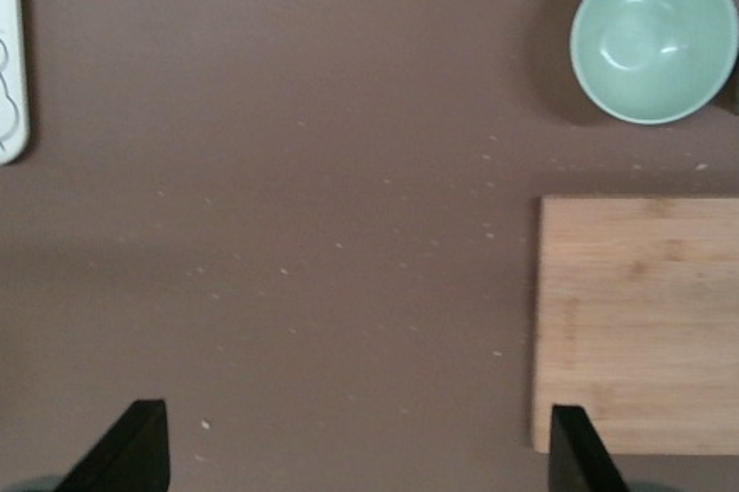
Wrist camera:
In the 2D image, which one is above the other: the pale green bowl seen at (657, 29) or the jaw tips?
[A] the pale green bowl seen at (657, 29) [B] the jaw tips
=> [A]
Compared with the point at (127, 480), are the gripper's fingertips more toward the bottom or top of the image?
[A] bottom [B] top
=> [B]
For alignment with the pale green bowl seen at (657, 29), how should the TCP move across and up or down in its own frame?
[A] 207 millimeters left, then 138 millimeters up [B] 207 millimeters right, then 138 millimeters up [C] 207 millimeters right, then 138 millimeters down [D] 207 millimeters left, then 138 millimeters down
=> [B]
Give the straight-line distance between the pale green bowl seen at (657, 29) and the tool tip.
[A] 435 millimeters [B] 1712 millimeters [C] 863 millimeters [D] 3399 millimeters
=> [A]
